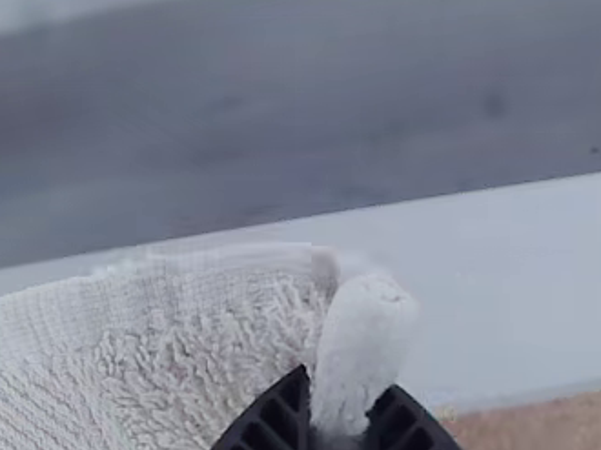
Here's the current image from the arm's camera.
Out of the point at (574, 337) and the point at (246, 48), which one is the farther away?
point at (246, 48)
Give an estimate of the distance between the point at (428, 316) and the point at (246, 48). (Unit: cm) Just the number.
41.0
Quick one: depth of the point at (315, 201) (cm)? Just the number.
79.0
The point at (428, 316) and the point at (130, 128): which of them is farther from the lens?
point at (130, 128)
